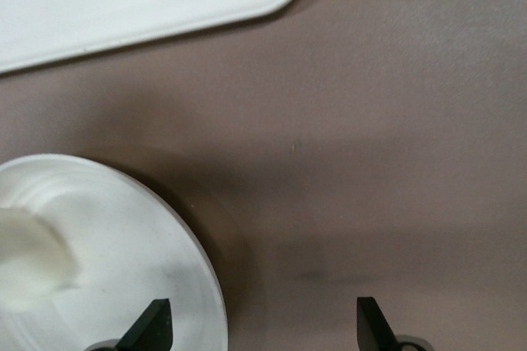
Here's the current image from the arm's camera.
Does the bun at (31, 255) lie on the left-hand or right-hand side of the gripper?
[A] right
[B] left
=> B
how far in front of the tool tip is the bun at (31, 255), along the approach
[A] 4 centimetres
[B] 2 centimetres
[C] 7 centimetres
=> C
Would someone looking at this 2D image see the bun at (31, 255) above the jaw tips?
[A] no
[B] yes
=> B
